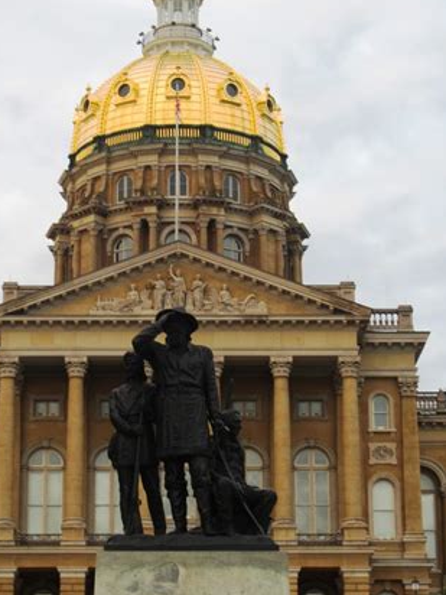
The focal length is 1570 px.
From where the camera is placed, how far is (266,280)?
70.5 meters

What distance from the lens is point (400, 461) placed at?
240ft

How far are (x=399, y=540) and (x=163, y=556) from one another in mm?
54404

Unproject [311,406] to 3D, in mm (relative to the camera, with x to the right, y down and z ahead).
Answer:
(4124, 5106, 73654)

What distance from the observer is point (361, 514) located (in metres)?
69.6

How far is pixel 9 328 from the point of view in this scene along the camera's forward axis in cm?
7028

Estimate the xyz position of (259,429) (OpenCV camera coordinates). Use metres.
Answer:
(1.69, 6.18, 73.50)

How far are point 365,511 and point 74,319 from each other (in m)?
16.0

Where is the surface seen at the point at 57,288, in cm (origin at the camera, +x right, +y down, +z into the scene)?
(-746, -42, 7023)

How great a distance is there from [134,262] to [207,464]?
50.6 m

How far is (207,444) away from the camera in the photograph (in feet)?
66.5

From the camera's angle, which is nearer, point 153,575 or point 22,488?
point 153,575

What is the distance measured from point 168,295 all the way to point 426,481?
18.6m

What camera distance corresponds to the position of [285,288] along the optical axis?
70.5m

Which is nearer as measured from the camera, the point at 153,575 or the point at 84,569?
the point at 153,575

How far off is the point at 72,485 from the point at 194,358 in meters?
49.4

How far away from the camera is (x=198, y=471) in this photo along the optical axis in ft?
66.2

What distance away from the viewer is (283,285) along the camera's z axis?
70.5 meters

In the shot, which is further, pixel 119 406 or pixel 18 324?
pixel 18 324

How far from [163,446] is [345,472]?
50375 mm

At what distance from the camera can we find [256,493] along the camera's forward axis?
20.6 metres
